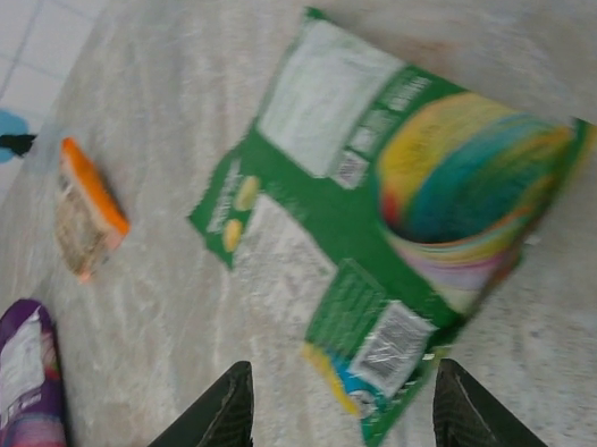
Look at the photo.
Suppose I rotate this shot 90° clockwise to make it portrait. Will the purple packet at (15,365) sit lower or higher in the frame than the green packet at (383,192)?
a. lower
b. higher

b. higher

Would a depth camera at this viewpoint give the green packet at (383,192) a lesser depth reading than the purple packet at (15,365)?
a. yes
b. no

a. yes

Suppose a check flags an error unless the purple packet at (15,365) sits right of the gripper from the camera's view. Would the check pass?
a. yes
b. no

b. no

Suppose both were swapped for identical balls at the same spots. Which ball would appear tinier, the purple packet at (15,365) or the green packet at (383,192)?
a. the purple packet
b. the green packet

a. the purple packet

